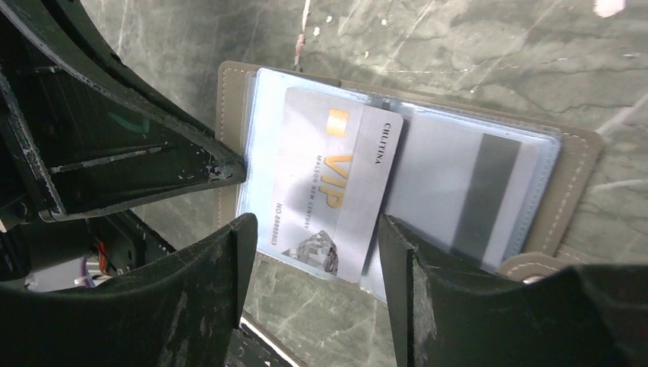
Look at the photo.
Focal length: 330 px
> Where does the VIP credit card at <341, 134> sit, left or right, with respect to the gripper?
I'd say right.
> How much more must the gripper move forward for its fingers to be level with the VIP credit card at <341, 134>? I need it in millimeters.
That'd be 26 millimetres.
